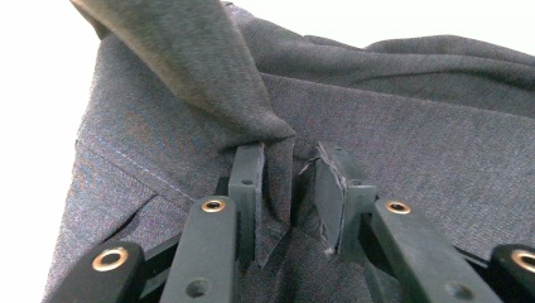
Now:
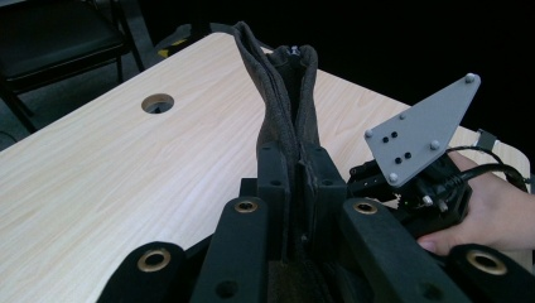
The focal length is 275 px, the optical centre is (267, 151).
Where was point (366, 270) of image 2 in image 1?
on the gripper
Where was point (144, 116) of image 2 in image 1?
out of view
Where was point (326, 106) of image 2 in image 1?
out of view
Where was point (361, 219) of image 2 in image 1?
on the gripper
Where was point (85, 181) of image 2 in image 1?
out of view
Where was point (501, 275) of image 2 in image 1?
on the gripper
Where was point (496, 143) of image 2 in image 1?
out of view
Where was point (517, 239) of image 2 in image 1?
out of view
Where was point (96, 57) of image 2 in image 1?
out of view
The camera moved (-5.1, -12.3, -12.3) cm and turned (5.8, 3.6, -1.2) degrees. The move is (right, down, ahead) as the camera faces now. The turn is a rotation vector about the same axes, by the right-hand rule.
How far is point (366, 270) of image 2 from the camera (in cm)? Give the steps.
Same point in image 1: it moves with the camera, so can't triangulate
Depth: about 5.8 cm
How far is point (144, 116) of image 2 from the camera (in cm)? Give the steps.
Same point in image 1: out of view, so can't triangulate
Depth: about 40.4 cm
